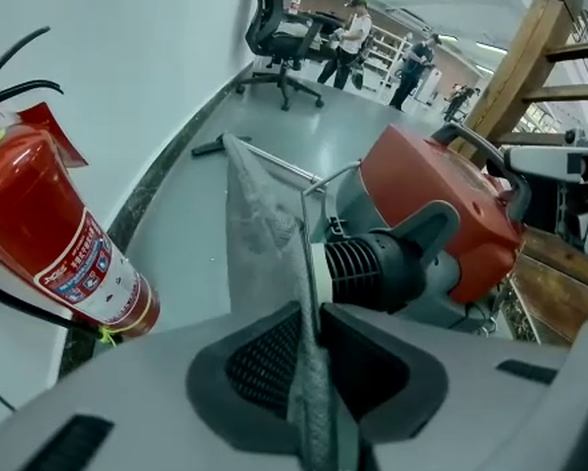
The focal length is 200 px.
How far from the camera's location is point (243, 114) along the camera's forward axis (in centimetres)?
103.5

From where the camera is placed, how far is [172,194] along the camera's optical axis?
58.3 centimetres

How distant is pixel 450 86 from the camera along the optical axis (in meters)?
3.29

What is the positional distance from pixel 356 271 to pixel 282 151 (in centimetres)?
86.8

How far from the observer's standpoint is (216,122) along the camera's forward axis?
2.990ft

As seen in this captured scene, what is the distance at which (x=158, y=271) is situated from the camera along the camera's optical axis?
17.55 inches

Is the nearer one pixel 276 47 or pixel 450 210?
pixel 450 210

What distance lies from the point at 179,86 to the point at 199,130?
296mm

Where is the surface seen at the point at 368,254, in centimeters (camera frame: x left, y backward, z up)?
(-4.9, -12.7, -1.3)

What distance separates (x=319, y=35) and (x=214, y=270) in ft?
4.76

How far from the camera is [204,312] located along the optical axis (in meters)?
0.42

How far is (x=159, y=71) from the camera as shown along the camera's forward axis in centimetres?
39.4

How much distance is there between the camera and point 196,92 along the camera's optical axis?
2.269ft

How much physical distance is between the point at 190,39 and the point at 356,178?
0.77 meters

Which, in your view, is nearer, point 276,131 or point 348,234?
point 348,234

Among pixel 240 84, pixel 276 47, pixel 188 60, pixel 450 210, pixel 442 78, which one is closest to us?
pixel 450 210

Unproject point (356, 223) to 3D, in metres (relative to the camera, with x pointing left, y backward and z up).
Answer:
(-0.067, -0.209, 0.012)

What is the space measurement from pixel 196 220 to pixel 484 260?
0.61 metres

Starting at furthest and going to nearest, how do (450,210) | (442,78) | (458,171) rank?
1. (442,78)
2. (458,171)
3. (450,210)

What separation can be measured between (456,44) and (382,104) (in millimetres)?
3949

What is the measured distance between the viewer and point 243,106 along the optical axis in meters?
1.10

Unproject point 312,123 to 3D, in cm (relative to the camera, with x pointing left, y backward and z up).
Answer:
(-11.4, -117.5, 72.6)

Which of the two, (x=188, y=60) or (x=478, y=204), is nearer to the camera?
(x=478, y=204)
